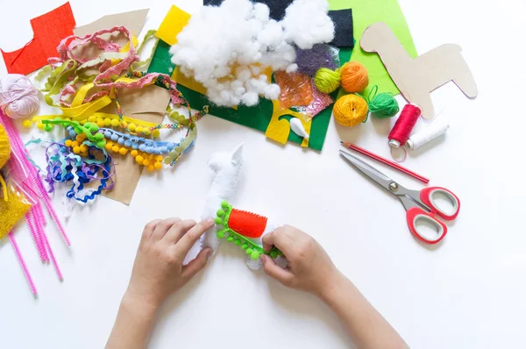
**Longest visible extent of the white felt llama toy @ (x=232, y=217) (mm)?**
Best guess, 171 mm.

**Find the true width of the pink pipe cleaner @ (x=23, y=264). (Unit: mm)**
I'd estimate 7 mm.

**How long is the scissors @ (x=414, y=201), as best you can tell (mm)?**
About 186 mm, I think.

**What would the cardboard animal shape @ (x=419, y=67) measure tip to tip (mm)?**
About 191 mm.

